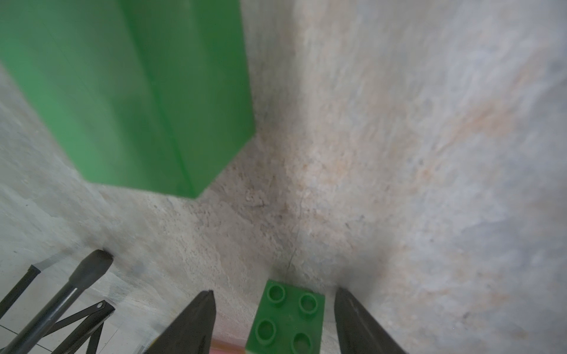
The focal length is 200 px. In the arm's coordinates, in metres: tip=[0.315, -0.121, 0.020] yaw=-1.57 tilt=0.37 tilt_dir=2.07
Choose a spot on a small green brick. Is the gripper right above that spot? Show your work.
Small green brick: at (288, 316)
Where the gripper would land: (275, 298)
Gap right in the picture ≈ 0.008 m
Gap up in the picture ≈ 0.003 m
Picture right, in the arm's axes = (cos(yaw), sin(yaw)) = (cos(-1.57), sin(-1.57)) = (0.001, -1.000)
Picture up, in the arm's axes = (-sin(yaw), cos(yaw)) = (1.000, 0.001)
Move = gap right · picture right + gap up · picture up = 0.008 · (0.001, -1.000) + 0.003 · (1.000, 0.001) = (0.003, -0.008) m
Target = tip + move = (0.315, -0.121) + (0.003, -0.008) = (0.318, -0.129) m
Length of the move = √(0.003² + (-0.008)²) = 0.009 m
Lined up (within 0.02 m)? 0.009 < 0.02, so yes
